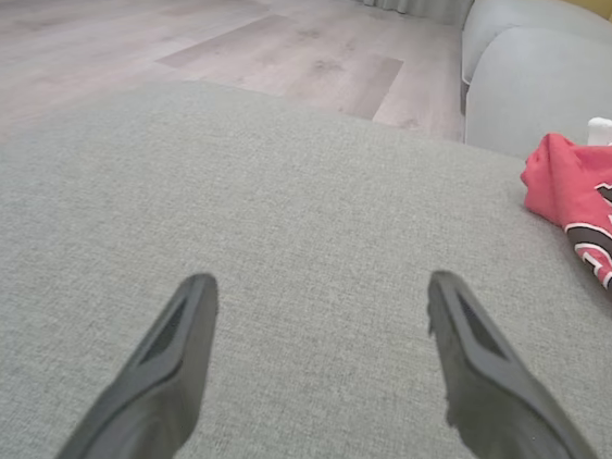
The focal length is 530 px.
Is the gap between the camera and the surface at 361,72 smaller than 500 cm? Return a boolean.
True
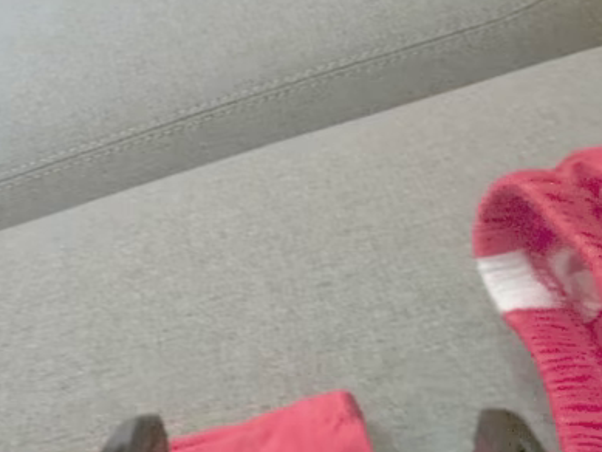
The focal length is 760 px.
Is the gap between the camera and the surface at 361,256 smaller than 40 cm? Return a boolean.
True
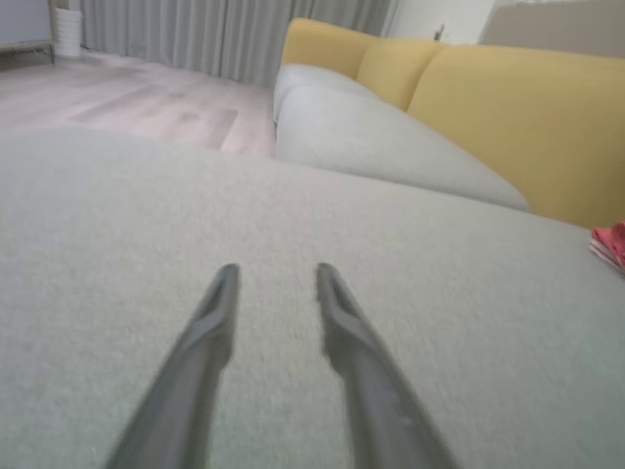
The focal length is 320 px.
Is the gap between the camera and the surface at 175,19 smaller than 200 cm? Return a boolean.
False
